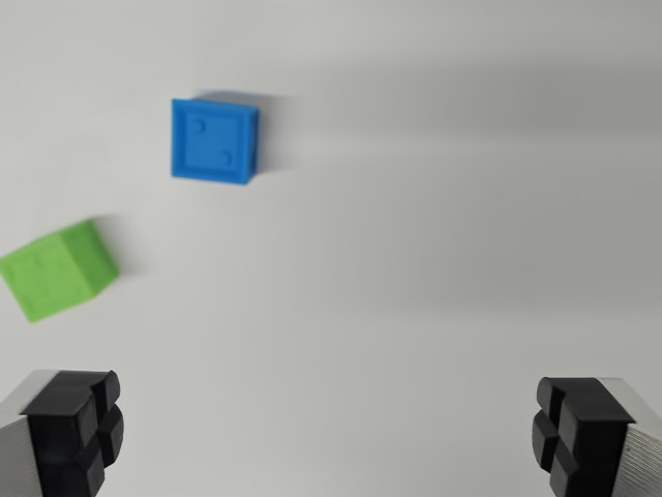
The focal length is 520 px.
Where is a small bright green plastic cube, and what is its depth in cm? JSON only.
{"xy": [57, 271], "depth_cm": 38.8}
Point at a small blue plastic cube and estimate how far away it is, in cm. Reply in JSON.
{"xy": [215, 140], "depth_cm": 37.1}
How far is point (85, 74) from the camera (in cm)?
40.3
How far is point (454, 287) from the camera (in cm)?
45.2
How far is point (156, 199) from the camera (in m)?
0.427
